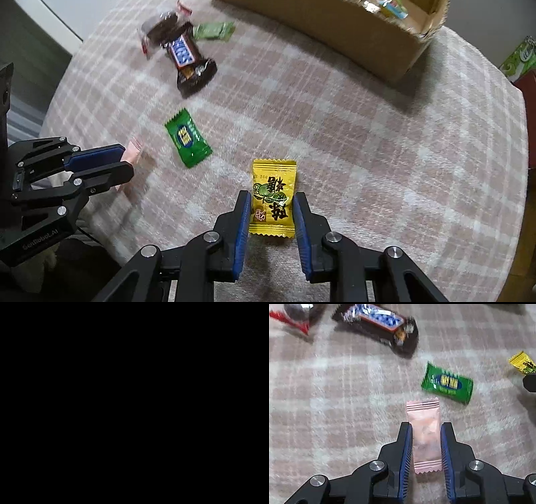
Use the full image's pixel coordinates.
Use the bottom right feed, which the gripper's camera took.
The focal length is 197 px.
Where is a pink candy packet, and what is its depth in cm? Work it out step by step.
Location: (425, 431)
Endpoints: (422, 401), (429, 472)
Size in the image = √((429 - 422)² + (472 - 401)²) = 71 px
Real size ≈ 4.7 cm
Depth = focal length × real size / size in the image = 197 × 4.7 / 71 = 13.0 cm
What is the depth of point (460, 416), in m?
0.163
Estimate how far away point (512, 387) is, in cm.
19.1
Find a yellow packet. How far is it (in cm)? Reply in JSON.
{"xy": [522, 362], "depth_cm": 17.8}
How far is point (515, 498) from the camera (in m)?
0.062
